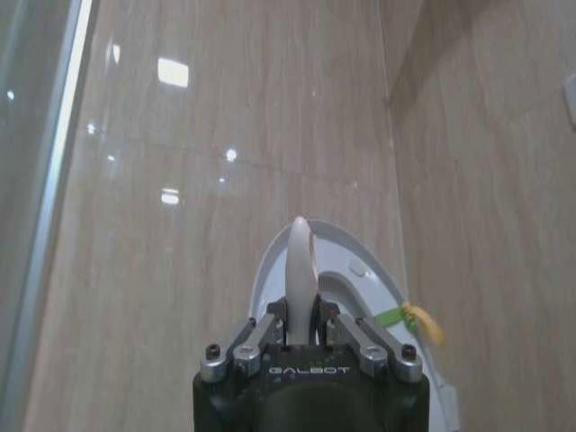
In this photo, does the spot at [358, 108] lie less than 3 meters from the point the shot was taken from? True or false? true
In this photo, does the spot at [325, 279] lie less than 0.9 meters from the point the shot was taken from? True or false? true
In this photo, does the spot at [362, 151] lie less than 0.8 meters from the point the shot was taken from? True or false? false
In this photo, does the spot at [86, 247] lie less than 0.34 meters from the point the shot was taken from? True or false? false
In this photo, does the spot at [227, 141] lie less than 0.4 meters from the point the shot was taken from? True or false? false
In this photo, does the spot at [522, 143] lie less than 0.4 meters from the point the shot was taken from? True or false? false
